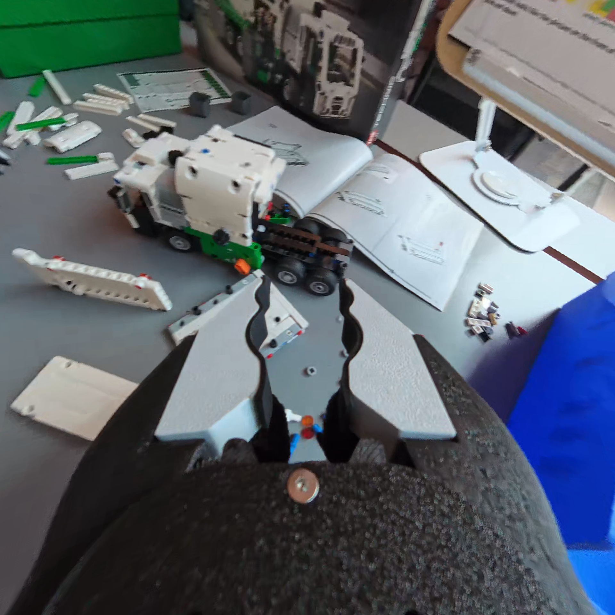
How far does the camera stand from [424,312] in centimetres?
27.1

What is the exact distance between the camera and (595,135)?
0.765ft

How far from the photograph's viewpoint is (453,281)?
11.69 inches

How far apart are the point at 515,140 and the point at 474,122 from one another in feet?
0.570

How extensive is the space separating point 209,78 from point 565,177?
2.685 meters

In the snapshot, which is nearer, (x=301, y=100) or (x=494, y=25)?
(x=494, y=25)

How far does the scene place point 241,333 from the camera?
0.094 metres

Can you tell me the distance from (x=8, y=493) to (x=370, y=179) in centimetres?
41.8

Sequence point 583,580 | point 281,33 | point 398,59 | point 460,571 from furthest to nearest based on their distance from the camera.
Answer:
point 281,33 → point 398,59 → point 583,580 → point 460,571

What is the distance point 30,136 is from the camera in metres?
0.298

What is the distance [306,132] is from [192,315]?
1.111 feet

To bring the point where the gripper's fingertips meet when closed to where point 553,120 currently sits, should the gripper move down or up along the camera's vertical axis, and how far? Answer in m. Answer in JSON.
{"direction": "up", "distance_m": 0.167}

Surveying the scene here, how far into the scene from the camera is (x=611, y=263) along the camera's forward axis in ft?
1.178

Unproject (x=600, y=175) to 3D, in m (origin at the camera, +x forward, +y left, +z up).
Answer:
(2.046, -2.322, 1.050)

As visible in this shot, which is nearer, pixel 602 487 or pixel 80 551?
pixel 80 551

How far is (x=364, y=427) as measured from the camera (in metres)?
0.070

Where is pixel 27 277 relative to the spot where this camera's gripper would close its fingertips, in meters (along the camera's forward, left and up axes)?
(0.072, 0.243, 0.011)

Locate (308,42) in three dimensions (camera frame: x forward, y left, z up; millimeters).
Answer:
(342, -2, 351)

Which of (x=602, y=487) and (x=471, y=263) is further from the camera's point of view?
(x=471, y=263)

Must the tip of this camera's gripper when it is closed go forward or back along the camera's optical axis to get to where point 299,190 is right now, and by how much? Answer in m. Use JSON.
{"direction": "forward", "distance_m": 0.155}

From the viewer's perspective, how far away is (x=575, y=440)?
0.495 ft

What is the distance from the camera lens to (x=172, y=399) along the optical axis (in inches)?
2.78

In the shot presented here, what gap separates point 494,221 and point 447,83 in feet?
3.622

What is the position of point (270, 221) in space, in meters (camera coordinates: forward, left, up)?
(0.281, 0.040, 0.094)

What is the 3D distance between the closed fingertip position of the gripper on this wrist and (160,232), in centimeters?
18.5

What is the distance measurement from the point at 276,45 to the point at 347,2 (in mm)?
121

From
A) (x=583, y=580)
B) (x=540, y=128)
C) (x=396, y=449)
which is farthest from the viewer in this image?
(x=540, y=128)
